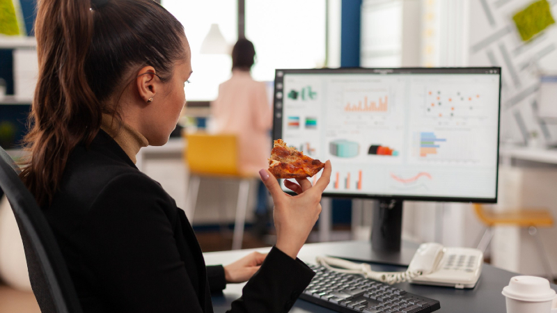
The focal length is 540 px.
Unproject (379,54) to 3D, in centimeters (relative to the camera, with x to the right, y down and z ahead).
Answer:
(85, -86, 450)

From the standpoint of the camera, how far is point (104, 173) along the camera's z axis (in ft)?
2.21

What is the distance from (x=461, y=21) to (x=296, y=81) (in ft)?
8.78

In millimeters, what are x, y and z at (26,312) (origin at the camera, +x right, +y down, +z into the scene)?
(-687, 425, 1458)

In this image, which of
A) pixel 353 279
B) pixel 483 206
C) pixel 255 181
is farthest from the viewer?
pixel 255 181

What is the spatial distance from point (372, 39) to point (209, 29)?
142 centimetres

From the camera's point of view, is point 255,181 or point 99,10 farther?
point 255,181

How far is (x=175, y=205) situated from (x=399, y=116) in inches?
27.5

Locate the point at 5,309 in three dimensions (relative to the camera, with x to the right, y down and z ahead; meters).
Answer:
(-0.75, 0.42, 1.47)

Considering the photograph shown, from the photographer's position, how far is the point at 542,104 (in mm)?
3516

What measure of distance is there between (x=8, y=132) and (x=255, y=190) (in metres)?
1.98

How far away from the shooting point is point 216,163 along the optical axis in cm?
365

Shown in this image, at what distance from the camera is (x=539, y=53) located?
3.67 m

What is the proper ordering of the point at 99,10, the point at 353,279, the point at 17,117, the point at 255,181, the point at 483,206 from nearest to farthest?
the point at 99,10 < the point at 353,279 < the point at 483,206 < the point at 17,117 < the point at 255,181

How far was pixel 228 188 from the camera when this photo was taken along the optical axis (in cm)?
461

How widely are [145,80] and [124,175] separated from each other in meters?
0.16

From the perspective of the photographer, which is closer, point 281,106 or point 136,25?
point 136,25

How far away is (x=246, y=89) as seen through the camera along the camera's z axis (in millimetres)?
3781

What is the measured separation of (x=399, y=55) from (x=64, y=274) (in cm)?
374

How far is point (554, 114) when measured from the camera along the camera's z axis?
3500 mm

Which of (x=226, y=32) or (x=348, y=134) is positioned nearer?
(x=348, y=134)

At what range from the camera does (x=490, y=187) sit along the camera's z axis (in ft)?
3.99

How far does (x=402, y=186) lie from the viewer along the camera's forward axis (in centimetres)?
125
